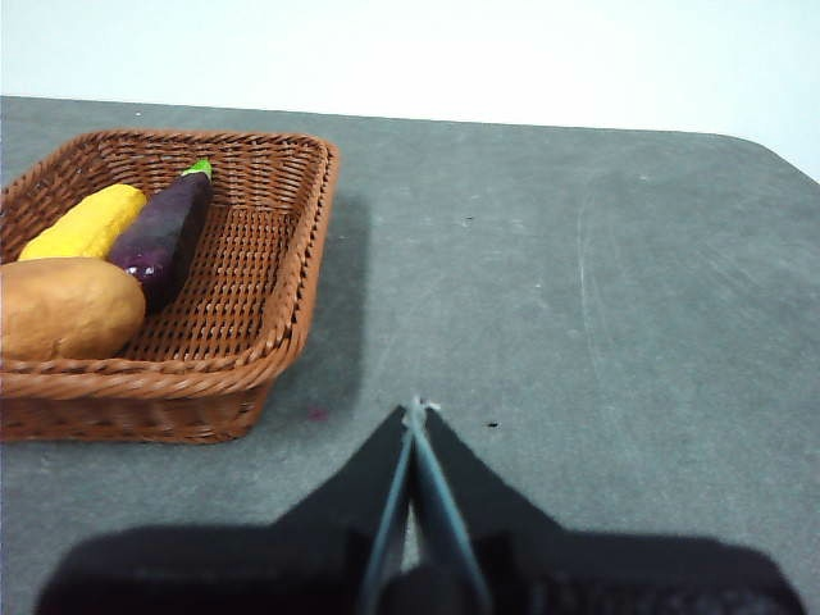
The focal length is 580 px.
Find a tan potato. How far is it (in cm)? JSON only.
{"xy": [69, 308], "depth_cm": 25.3}
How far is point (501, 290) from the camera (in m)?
0.40
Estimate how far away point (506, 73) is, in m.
0.68
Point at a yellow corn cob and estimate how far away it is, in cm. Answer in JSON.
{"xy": [86, 231], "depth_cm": 32.9}
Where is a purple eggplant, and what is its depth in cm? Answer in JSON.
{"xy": [155, 249], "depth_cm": 32.0}
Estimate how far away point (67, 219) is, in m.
0.34
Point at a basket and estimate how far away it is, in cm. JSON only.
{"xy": [192, 381], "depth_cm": 21.7}
